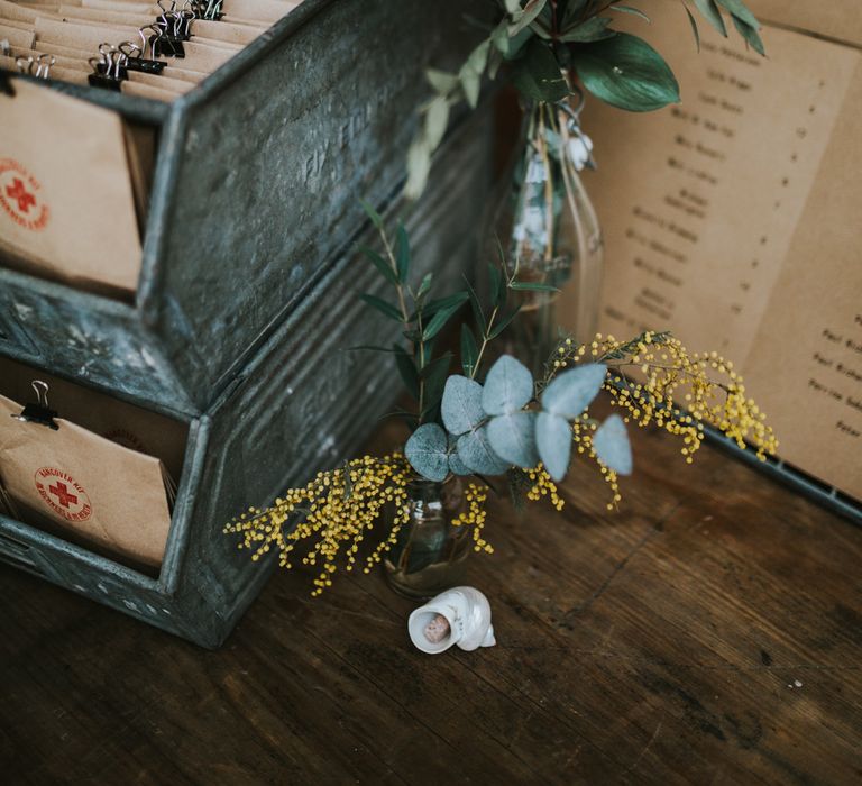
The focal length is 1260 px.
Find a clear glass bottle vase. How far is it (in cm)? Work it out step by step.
Position in the image: (548, 234)
Endpoints: (541, 371), (548, 106)
Apparent size = √((548 - 541)² + (371 - 106)²) = 265 px
Actual size ≈ 17.8 cm
Depth = focal length · actual size / apparent size = 1260 · 17.8 / 265 = 84.6 cm
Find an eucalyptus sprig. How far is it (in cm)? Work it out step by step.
Position in the image: (434, 320)
Endpoints: (367, 203), (439, 419)
Apparent size = √((439 - 367)² + (419 - 203)²) = 228 px
Actual size ≈ 13.3 cm
Depth = focal length · actual size / apparent size = 1260 · 13.3 / 228 = 73.5 cm
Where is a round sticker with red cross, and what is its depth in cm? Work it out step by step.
Position in the image: (63, 494)
Endpoints: (37, 471), (88, 518)
Apparent size = √((88 - 37)² + (518 - 471)²) = 69 px
Actual size ≈ 4.1 cm
Depth = focal length · actual size / apparent size = 1260 · 4.1 / 69 = 74.9 cm
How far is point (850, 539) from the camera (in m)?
0.82
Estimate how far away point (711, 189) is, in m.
0.83
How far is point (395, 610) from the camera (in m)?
0.78
